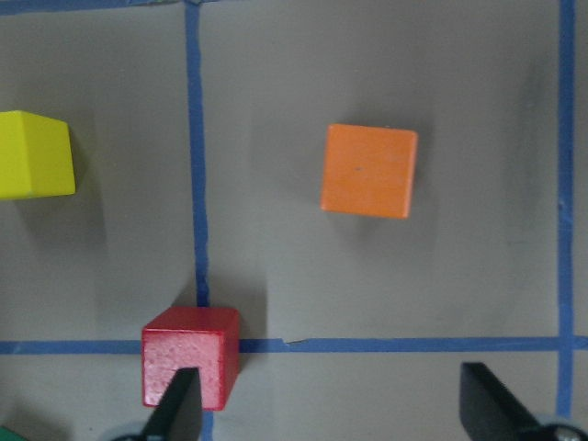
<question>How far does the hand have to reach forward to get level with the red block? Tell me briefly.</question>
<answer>Approx. 89mm.</answer>
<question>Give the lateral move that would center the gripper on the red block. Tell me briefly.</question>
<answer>75mm left, more or less.</answer>
